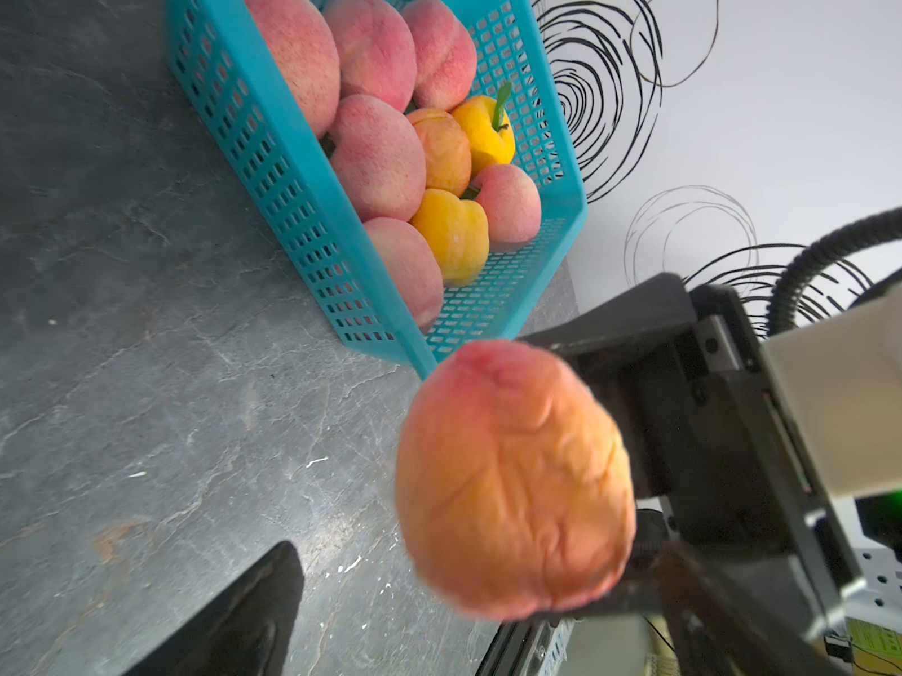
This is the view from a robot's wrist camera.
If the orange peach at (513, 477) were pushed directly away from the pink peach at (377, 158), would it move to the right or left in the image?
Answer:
right
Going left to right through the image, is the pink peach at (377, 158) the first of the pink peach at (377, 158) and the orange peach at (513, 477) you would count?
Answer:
yes
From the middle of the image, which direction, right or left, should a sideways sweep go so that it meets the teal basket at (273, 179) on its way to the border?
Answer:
left
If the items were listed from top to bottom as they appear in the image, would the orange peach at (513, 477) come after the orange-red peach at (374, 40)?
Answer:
yes
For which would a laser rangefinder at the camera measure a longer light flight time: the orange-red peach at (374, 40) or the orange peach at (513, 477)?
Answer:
the orange-red peach
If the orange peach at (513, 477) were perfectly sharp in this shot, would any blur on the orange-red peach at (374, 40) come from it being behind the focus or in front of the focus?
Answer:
behind the focus
